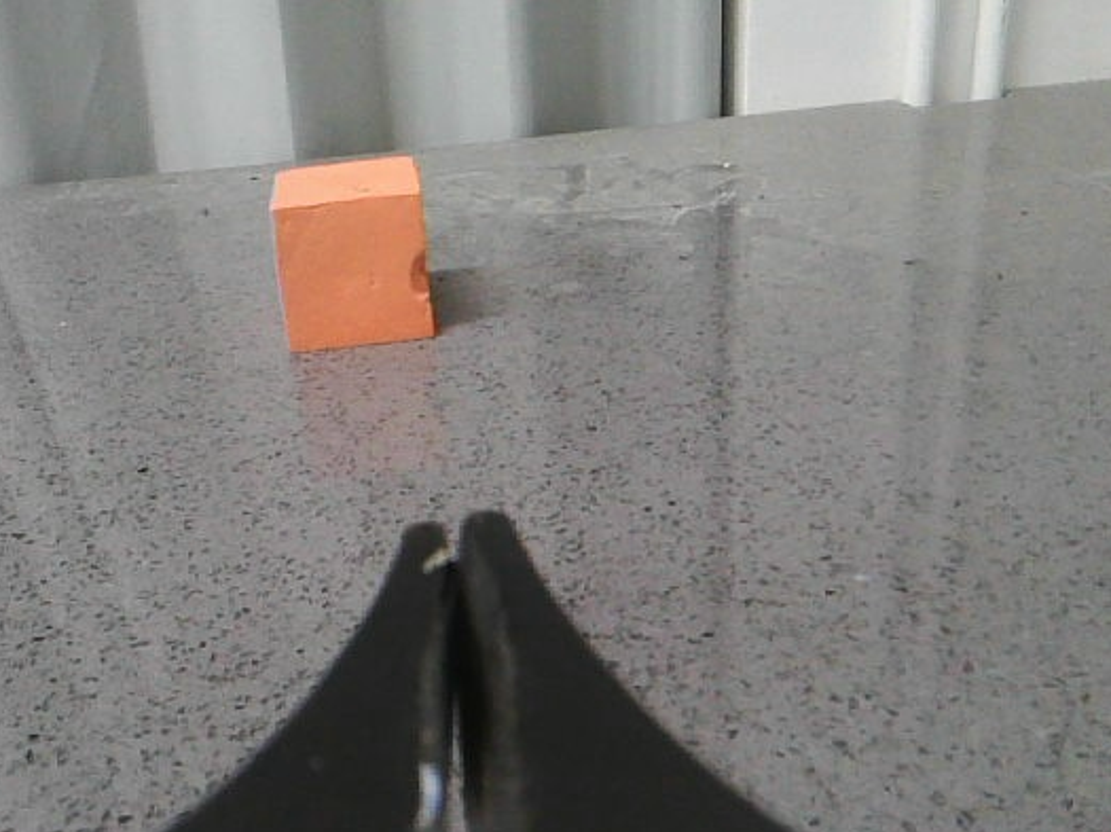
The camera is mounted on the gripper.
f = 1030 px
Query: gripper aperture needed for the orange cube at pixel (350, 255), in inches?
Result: 2.3 inches.
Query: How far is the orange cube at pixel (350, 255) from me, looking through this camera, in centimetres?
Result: 39.5 centimetres.
